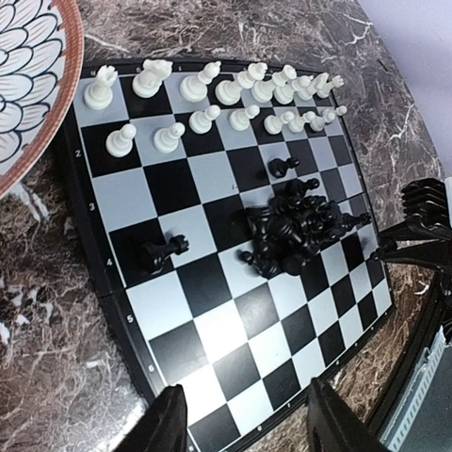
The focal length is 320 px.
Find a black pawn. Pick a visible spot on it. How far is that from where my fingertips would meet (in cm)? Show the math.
Where the fingertips would meet: pixel (247, 398), depth ≈ 9.2 cm
Black pawn: pixel (278, 167), depth ≈ 23.9 cm
Forward = object depth − fingertip depth = 23.9 − 9.2 = 14.7 cm
Right of the fingertips ≈ 2.7 cm
Down from the fingertips ≈ -9.9 cm
Distance = √(forward² + right² + down²) = √(14.7² + 2.7² + (-9.9)²) = 17.9 cm
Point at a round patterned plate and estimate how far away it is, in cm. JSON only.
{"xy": [14, 51], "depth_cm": 14.6}
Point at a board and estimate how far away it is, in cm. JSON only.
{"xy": [244, 339], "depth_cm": 20.8}
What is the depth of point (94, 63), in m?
0.175
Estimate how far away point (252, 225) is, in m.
0.221
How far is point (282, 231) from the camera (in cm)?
22.2
